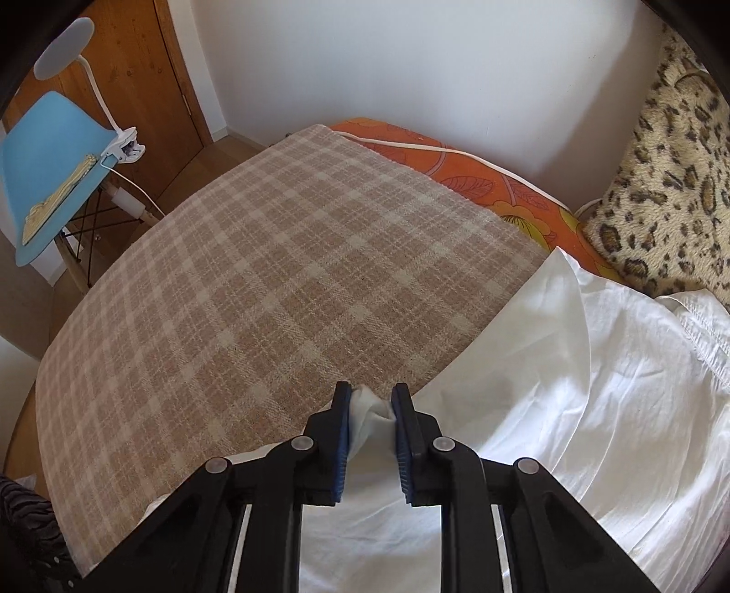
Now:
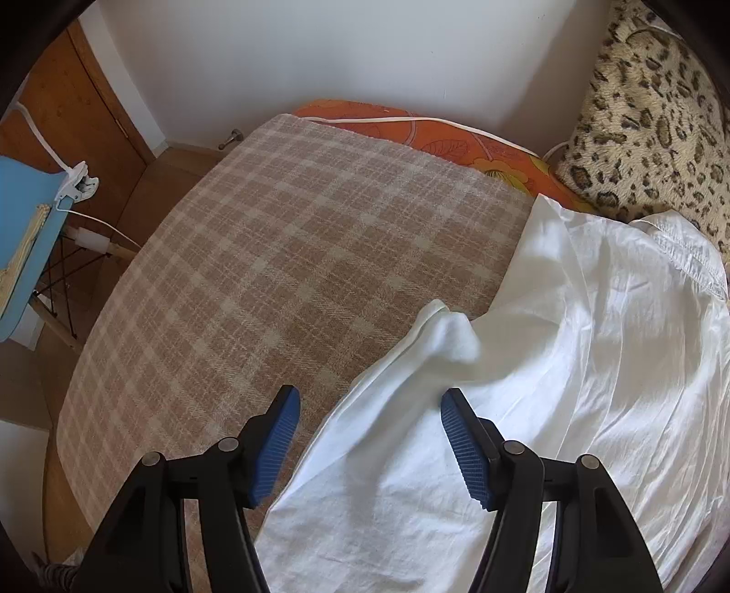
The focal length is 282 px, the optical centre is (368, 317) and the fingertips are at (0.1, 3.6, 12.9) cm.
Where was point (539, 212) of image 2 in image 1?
[549, 267]
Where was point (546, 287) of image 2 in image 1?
[530, 354]
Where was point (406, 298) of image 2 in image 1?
[365, 333]
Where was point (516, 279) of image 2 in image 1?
[496, 339]
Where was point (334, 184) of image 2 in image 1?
[338, 201]
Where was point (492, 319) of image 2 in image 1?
[448, 379]
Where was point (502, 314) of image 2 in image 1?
[462, 377]
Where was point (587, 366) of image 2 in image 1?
[559, 460]
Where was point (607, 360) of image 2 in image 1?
[586, 457]
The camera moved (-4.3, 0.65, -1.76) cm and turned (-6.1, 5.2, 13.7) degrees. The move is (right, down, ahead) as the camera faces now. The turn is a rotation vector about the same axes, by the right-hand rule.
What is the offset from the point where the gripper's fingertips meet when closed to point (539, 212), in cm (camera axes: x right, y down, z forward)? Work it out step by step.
Same point in image 1: (549, 267)
Lens distortion: too large to triangulate
Estimated depth ≈ 19.7 cm
Right of the camera ≈ 14.6 cm
Down from the camera ≈ -9.0 cm
Offset = (right, down, depth) - fingertips = (14.6, -9.0, 19.7) - (0.1, 3.6, 12.9) = (14.5, -12.6, 6.8) cm
Between the fingers? no
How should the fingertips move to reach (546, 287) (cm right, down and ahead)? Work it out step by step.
Same point in image 1: (530, 354)
Lens distortion: too large to triangulate
Estimated depth ≈ 15.3 cm
Right of the camera ≈ 11.3 cm
Down from the camera ≈ -1.9 cm
Offset = (right, down, depth) - fingertips = (11.3, -1.9, 15.3) - (0.1, 3.6, 12.9) = (11.2, -5.5, 2.4) cm
Between the fingers? no
